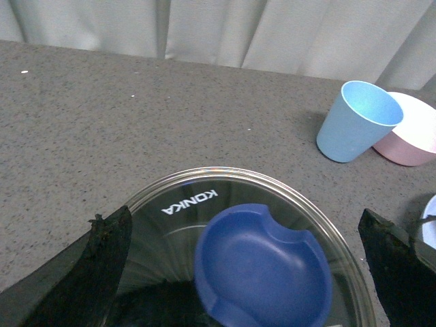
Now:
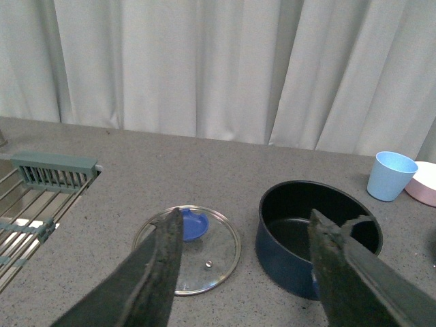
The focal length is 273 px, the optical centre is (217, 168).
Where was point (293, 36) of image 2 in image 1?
out of view
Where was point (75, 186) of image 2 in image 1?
out of view
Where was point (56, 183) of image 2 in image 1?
out of view
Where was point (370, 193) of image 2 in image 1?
[321, 149]
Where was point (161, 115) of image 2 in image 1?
out of view
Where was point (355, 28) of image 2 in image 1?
out of view
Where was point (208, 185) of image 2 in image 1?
[24, 159]
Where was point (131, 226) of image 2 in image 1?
out of view
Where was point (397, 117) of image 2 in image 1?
[372, 14]
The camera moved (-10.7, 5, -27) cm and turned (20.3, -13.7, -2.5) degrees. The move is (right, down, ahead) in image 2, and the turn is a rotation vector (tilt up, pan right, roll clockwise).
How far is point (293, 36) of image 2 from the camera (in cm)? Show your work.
Match in image 1: out of view, so can't triangulate
Depth by eye ≈ 59.2 cm
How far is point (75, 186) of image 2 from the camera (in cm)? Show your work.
Match in image 1: out of view, so can't triangulate
Depth by eye ≈ 63.8 cm
